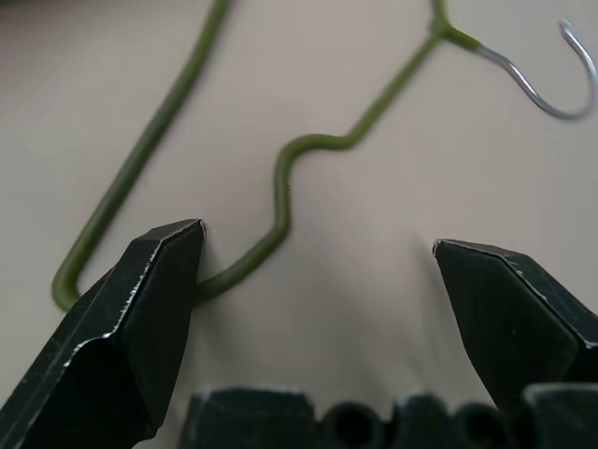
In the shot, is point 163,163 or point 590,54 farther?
point 590,54

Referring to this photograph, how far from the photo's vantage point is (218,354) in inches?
3.70

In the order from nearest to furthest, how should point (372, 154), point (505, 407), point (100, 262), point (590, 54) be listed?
point (505, 407) < point (100, 262) < point (372, 154) < point (590, 54)

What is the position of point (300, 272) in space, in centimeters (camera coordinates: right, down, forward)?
(0.2, 1.4, 10.6)

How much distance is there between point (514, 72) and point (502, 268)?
135 millimetres

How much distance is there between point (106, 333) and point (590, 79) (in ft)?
0.769

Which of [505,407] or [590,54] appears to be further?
[590,54]

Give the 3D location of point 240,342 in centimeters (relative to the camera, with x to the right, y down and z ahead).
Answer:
(-1.4, 3.2, 9.7)

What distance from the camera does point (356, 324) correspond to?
0.107m

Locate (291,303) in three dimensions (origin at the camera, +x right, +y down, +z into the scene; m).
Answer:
(-0.001, 0.023, 0.104)

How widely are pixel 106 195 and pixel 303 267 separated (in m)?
0.058

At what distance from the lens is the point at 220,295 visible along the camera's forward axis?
99 mm

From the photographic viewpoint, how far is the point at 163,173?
0.104 meters

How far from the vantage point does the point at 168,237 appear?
76 mm

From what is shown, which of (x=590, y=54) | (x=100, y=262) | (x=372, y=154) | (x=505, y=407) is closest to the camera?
(x=505, y=407)

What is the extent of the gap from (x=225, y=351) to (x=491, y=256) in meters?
0.067

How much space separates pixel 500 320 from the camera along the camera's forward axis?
2.85 inches

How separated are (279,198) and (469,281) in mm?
56

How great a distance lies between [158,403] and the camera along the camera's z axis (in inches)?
2.59

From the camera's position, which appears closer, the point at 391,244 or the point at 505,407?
the point at 505,407

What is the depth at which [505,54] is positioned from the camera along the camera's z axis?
0.546ft

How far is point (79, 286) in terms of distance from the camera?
0.301ft

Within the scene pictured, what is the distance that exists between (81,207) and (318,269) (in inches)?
2.62
